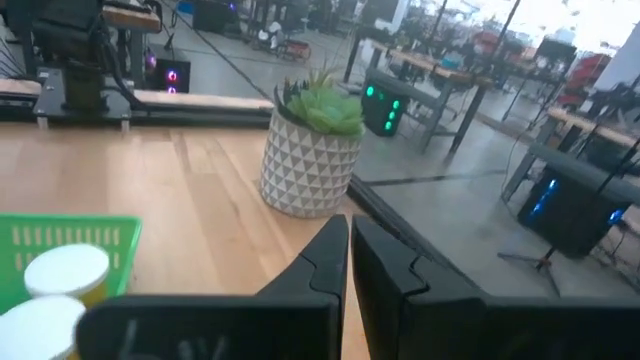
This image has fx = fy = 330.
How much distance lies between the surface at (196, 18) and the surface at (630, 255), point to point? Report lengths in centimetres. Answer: The distance is about 543.3cm.
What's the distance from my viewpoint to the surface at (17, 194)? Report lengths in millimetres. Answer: Close to 356mm.
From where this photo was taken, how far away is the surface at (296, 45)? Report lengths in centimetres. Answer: It's about 418.3cm away.
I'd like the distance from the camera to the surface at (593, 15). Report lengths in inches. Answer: I'd say 135.7in.
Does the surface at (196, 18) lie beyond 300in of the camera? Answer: Nope
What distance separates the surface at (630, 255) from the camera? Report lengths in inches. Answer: The camera is 106.8in from the surface at (630, 255).
